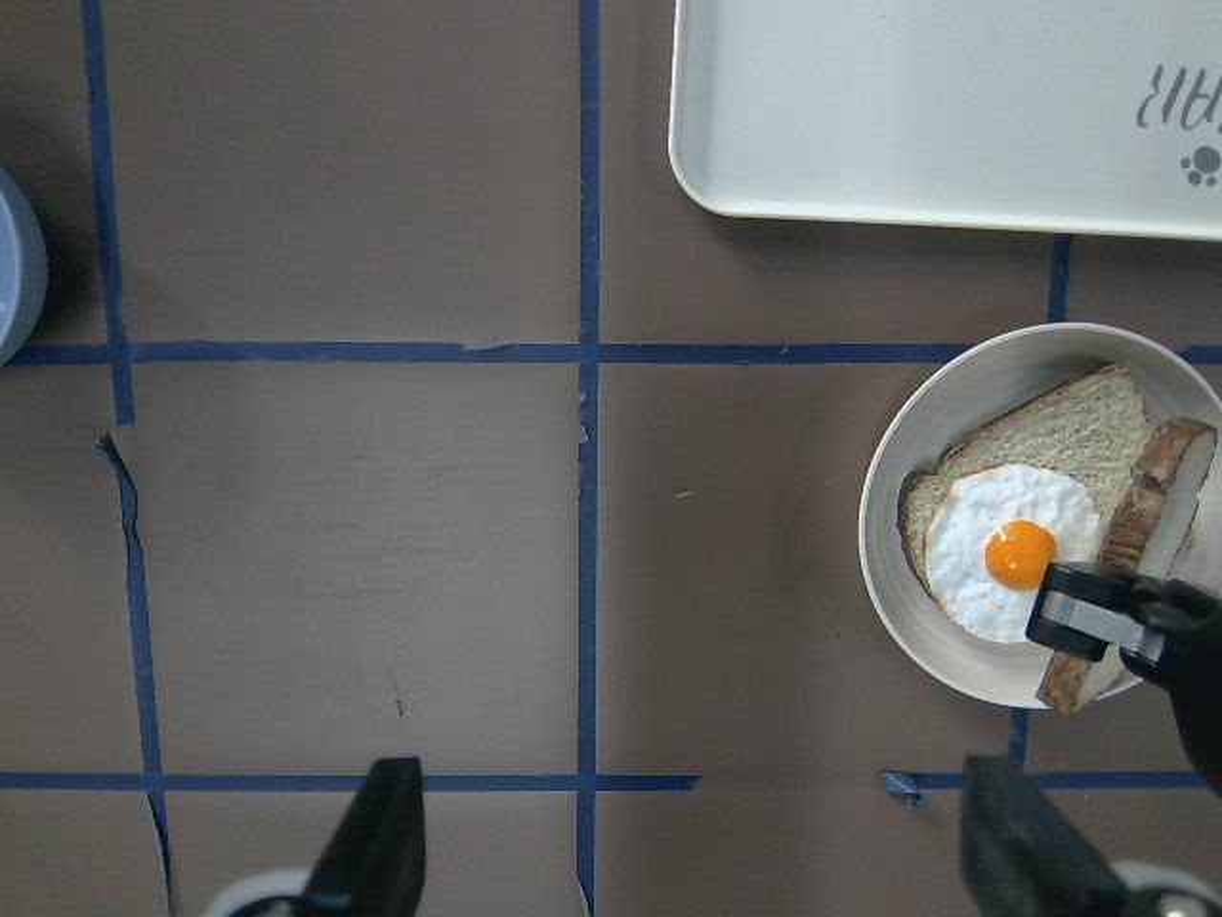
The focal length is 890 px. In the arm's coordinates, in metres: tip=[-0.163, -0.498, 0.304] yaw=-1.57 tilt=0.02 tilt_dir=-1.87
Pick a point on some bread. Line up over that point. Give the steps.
Bread: at (1152, 520)
Where the gripper would land: (633, 501)
Error right in the image ~ 0.212 m
Error up in the image ~ 0.004 m
Image right, in the arm's axes = (cos(yaw), sin(yaw)) = (cos(-1.57), sin(-1.57)) = (0.001, -1.000)
Image up, in the arm's axes = (-sin(yaw), cos(yaw)) = (1.000, 0.001)
Move = error right * image right + error up * image up = 0.212 * (0.001, -1.000) + 0.004 * (1.000, 0.001) = (0.004, -0.212) m
Goal = tip + move = (-0.163, -0.498) + (0.004, -0.212) = (-0.159, -0.710) m
Length of the move = sqrt(0.004**2 + (-0.212)**2) = 0.212 m
Already lined up (within 0.02 m)? 0.212 >= 0.02, so no
